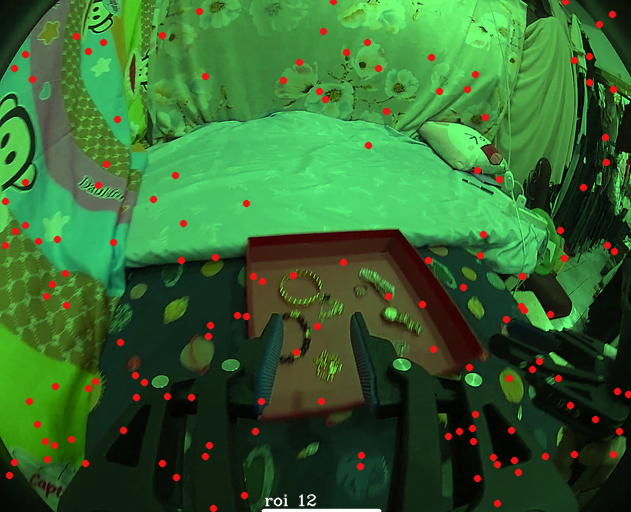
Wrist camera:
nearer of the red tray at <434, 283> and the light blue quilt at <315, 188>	The red tray
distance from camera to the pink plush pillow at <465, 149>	800 millimetres
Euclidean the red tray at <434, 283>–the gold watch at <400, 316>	65 millimetres
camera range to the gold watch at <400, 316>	291 millimetres
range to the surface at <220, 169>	531 millimetres
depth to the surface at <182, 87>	702 millimetres
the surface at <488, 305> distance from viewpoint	326 millimetres
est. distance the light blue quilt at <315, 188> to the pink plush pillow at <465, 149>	762 millimetres
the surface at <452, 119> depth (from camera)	932 millimetres
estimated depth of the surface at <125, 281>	299 millimetres
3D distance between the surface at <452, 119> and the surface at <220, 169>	1101 millimetres
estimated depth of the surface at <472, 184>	736 millimetres
